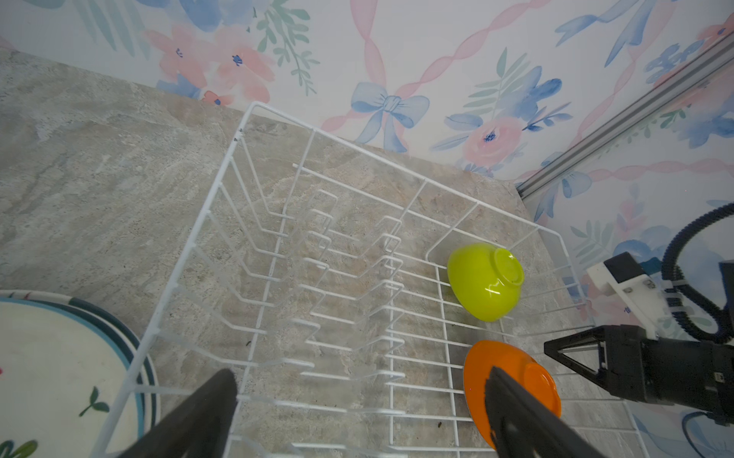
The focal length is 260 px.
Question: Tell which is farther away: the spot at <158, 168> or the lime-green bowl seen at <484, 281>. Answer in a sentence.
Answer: Of the pair the spot at <158, 168> and the lime-green bowl seen at <484, 281>, the one farther out is the lime-green bowl seen at <484, 281>.

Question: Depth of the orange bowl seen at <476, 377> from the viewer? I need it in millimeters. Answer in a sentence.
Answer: Measured from the camera, the orange bowl seen at <476, 377> is 305 mm away.

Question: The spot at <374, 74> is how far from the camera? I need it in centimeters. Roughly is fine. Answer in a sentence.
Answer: From the viewpoint of this photo, the spot at <374, 74> is 40 cm away.

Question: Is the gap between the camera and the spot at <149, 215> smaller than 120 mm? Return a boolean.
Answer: false

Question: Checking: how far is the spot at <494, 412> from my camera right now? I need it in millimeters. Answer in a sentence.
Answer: The spot at <494, 412> has a depth from the camera of 87 mm.

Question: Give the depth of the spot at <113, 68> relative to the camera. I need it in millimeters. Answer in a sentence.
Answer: Relative to the camera, the spot at <113, 68> sits at a depth of 325 mm.

